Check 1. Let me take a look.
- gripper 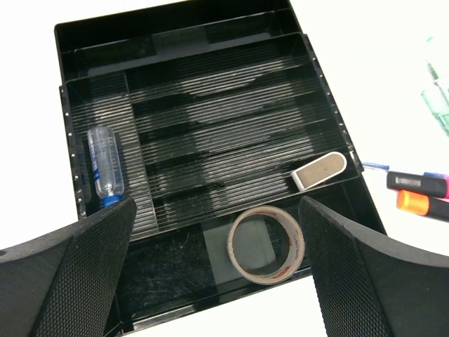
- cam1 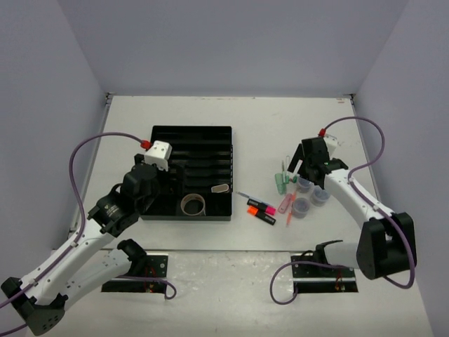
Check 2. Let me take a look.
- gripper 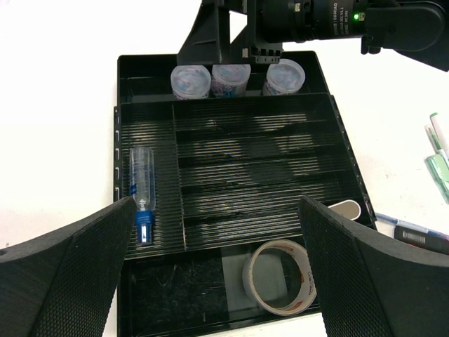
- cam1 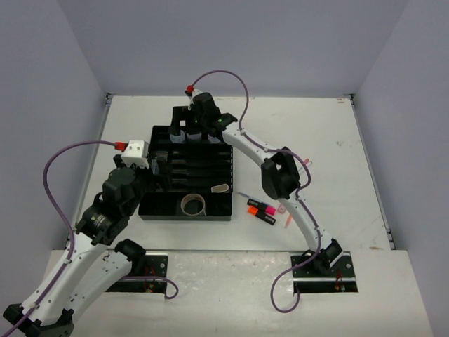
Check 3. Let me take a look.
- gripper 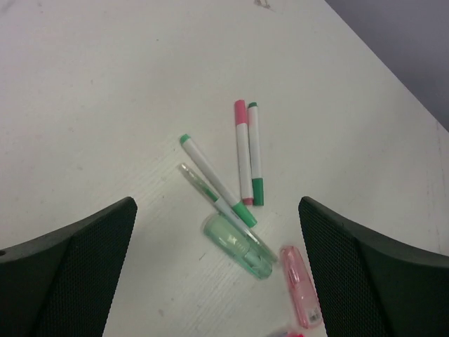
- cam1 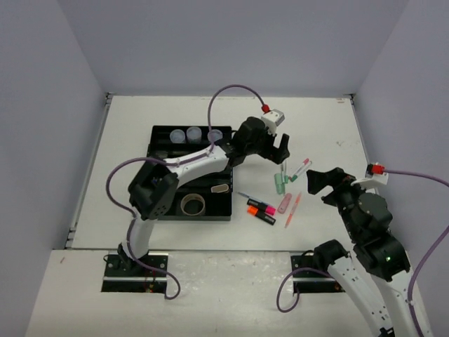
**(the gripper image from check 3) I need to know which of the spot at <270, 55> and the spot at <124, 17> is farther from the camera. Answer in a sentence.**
It's the spot at <270, 55>.

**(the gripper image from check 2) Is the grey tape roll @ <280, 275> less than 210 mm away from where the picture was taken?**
No

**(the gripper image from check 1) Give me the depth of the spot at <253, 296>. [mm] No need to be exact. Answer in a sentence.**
That's 328 mm.

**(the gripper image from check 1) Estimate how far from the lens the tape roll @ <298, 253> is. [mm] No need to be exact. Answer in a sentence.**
I'd say 301 mm.

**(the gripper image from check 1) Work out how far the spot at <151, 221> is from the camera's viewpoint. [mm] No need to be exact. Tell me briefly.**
About 337 mm from the camera.

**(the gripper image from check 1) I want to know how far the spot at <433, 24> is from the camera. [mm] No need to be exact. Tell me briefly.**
448 mm from the camera.

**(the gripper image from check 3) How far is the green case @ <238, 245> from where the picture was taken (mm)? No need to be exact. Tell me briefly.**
Approximately 278 mm.

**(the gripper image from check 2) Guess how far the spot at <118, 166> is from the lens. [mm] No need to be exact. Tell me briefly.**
343 mm or so.

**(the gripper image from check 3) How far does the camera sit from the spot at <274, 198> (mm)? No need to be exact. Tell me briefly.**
About 314 mm from the camera.

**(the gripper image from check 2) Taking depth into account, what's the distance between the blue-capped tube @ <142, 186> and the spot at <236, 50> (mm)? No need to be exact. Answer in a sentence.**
It's about 217 mm.

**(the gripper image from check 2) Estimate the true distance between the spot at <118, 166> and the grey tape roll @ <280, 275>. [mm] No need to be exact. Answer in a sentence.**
It comes to 252 mm.

